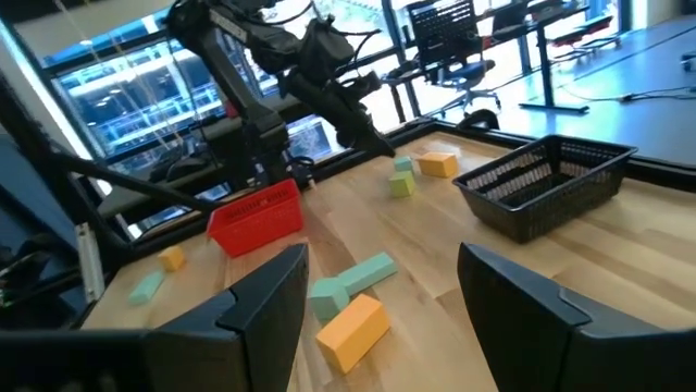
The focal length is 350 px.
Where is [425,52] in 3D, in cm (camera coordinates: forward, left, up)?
(245.1, -49.5, 100.6)

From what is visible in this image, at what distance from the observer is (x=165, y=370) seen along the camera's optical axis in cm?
4.0

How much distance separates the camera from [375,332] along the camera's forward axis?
12.30 inches

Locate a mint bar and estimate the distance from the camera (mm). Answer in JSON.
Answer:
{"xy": [350, 279], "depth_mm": 391}

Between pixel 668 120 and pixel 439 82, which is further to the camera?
pixel 439 82

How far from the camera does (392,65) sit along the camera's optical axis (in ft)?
11.680

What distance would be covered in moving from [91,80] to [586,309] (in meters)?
3.971

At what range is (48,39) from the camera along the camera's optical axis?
2.938 m

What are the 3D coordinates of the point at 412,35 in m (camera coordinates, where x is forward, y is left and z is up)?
(2.404, -0.397, 1.107)

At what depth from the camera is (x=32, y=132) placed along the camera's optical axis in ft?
1.923

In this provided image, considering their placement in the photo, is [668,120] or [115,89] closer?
[668,120]

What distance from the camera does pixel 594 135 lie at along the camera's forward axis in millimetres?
2487

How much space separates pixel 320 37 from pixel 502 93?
358.4cm

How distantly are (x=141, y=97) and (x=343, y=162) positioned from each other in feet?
10.588

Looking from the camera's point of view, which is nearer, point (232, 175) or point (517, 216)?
point (517, 216)

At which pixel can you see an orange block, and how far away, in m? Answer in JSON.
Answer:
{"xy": [353, 329], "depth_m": 0.298}

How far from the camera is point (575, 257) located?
33.0 cm

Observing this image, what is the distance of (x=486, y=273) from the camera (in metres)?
0.086

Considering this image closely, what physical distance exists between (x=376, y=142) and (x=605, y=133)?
2584 millimetres
